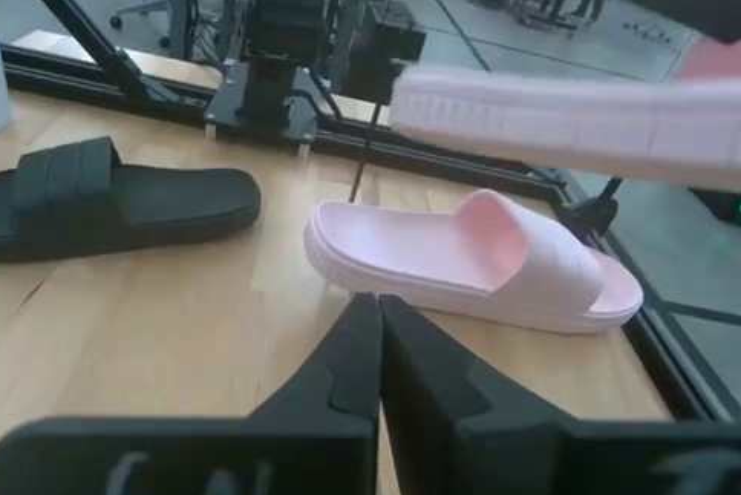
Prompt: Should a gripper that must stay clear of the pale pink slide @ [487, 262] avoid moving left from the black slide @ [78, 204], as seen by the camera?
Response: no

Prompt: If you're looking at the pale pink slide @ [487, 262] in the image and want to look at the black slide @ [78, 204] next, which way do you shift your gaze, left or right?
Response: left

